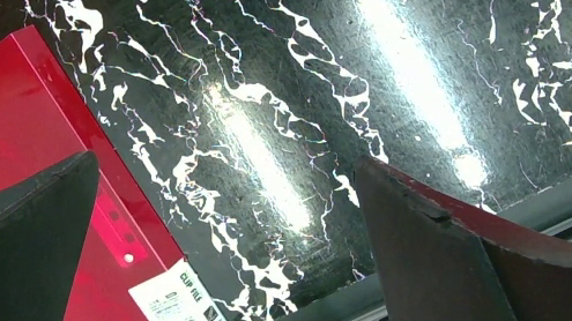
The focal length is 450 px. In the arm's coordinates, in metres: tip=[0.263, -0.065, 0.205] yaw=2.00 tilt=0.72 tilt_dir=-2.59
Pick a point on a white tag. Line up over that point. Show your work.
White tag: pixel (175, 301)
Spot straight below the gripper: (256, 94)
Gap right in the image ≈ -0.063 m
Gap up in the image ≈ -0.171 m
Image right, in the arm's axes = (cos(yaw), sin(yaw)) = (cos(2.00), sin(2.00)) = (-0.416, 0.909)
Image up, in the arm's axes = (-sin(yaw), cos(yaw)) = (-0.909, -0.416)
Move = gap right * image right + gap up * image up = -0.063 * (-0.416, 0.909) + (-0.171) * (-0.909, -0.416) = (0.182, 0.014) m
Goal = tip + move = (0.263, -0.065) + (0.182, 0.014) = (0.445, -0.051) m
Distance to move = sqrt(0.182^2 + 0.014^2) = 0.183 m
Lined up before moving (within 0.02 m)? 0.183 >= 0.02, so no
